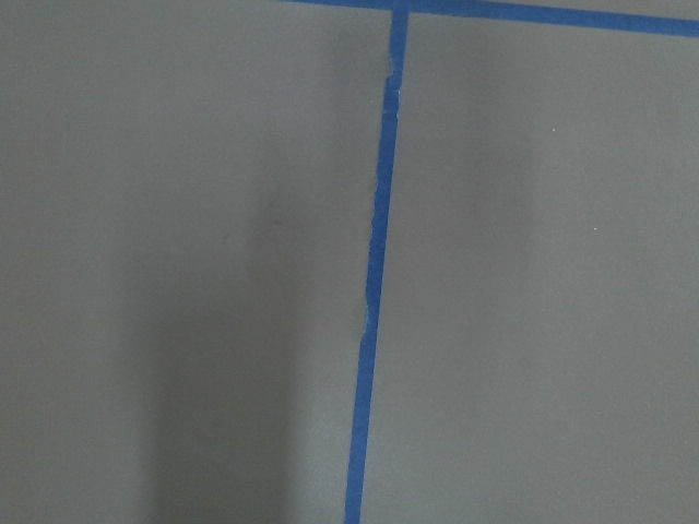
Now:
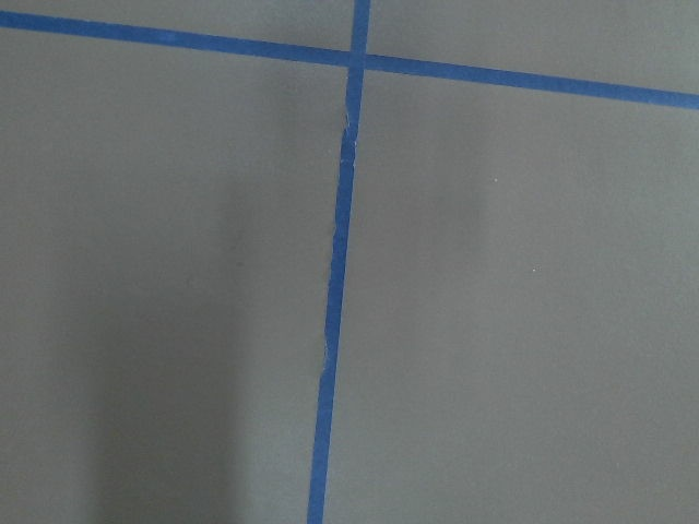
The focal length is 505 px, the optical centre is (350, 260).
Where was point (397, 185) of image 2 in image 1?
[444, 136]
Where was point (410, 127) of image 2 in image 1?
[458, 73]
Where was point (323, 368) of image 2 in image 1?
[365, 331]
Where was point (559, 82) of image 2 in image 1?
[627, 20]
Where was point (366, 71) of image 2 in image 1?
[411, 14]
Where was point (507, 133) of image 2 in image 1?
[567, 78]
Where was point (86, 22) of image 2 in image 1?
out of view
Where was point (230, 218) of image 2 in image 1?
[268, 174]
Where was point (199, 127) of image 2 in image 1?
[236, 78]
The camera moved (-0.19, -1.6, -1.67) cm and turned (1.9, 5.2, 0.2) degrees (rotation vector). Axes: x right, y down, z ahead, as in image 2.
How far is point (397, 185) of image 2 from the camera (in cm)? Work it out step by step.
Same point in image 1: (444, 136)
Lens distortion: small
With the camera's turn undone = (444, 136) rotated by (-1.9, -5.2, -0.2) degrees = (396, 155)
Disparity in y = 155 - 185 = -30 px
Pixels from centre = 155 - 260 = -105 px
Depth = (focal length · move down - pixels from centre · move ahead) / disparity = (505 · (-1.6) - (-105) · (-1.67)) / (-30) = (-808 - 175.35) / (-30) = -983.35 / (-30) = 32.8 cm
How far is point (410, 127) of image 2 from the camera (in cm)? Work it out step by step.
Same point in image 1: (458, 73)
Lens distortion: small
With the camera's turn undone = (458, 73) rotated by (-1.9, -5.2, -0.2) degrees = (409, 94)
Disparity in y = 94 - 127 = -33 px
Pixels from centre = 94 - 260 = -166 px
Depth = (focal length · move down - pixels from centre · move ahead) / disparity = (505 · (-1.6) - (-166) · (-1.67)) / (-33) = (-808 - 277.22) / (-33) = -1085.22 / (-33) = 32.9 cm
